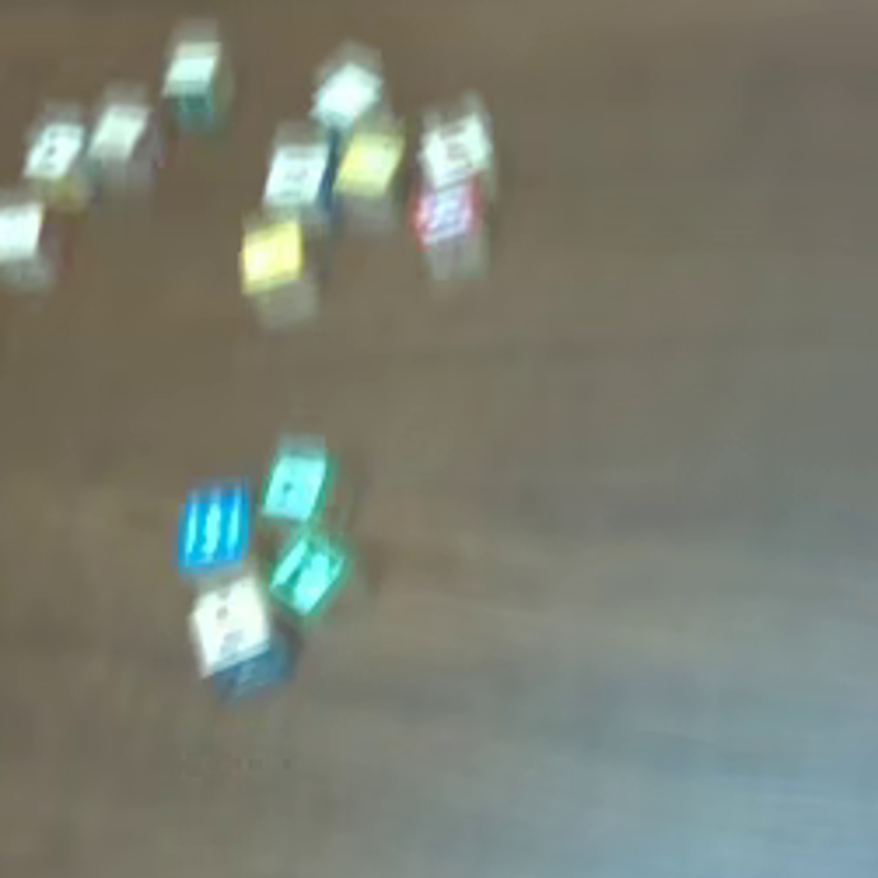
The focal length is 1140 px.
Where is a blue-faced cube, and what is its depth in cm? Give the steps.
Location: (215, 515)
Edge pixels: (215, 484), (215, 571)
Size in the image = 571 - 484 = 87 px
Real size ≈ 3.9 cm
Distance from the camera = focal length × real size / size in the image = 1140 × 3.9 / 87 = 51.1 cm
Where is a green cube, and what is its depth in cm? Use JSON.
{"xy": [299, 480], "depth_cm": 48.8}
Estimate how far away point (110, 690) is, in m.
0.50
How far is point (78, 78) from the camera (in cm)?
73.9
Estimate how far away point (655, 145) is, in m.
0.57
